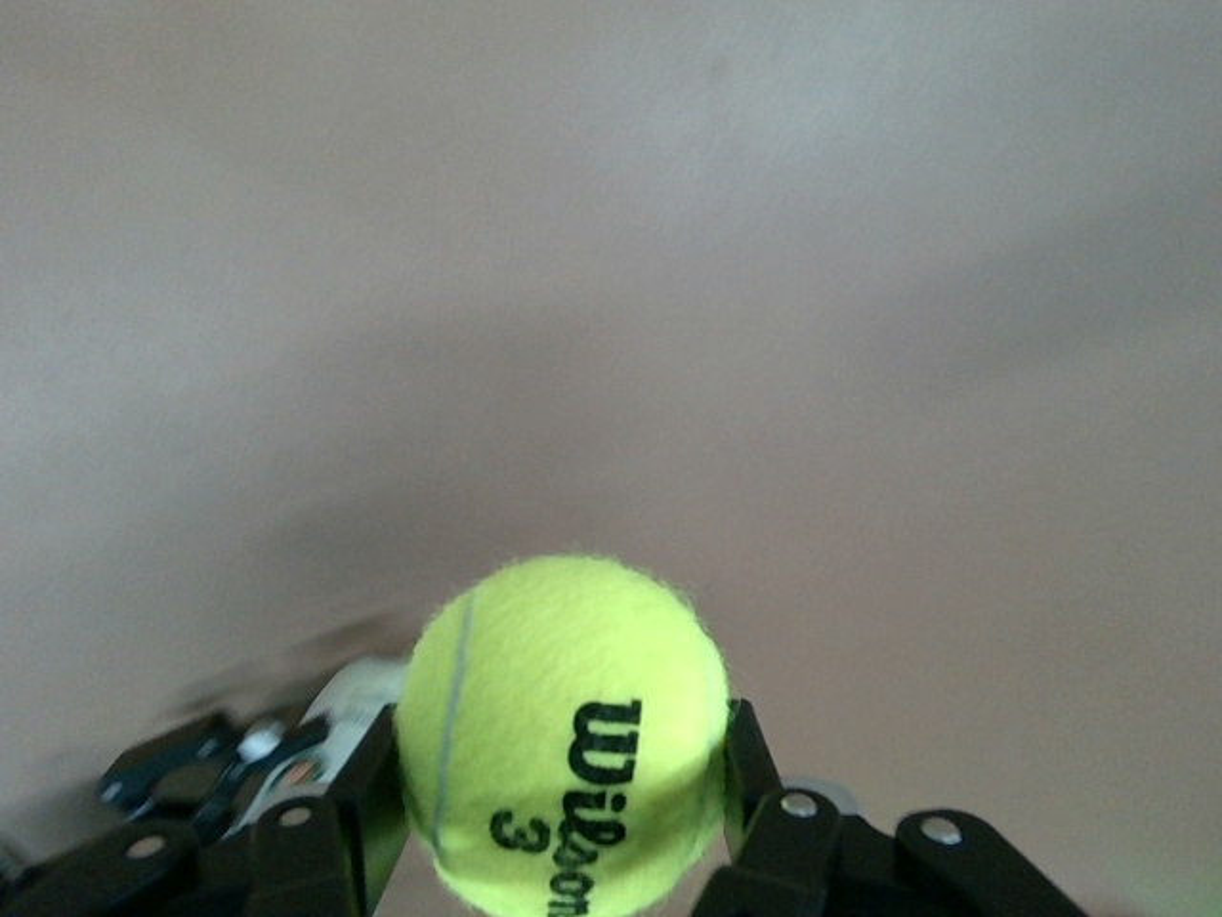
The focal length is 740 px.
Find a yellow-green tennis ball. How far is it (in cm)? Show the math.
Pixel: (562, 715)
Edges: (398, 736), (724, 736)
Size in pixels = 724 - 398 = 326 px
Physical size ~ 6.0 cm
Distance = focal length * physical size / size in pixels = 740 * 6.0 / 326 = 13.6 cm
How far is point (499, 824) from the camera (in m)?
0.126
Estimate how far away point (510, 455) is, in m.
0.436
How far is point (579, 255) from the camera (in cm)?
40.4
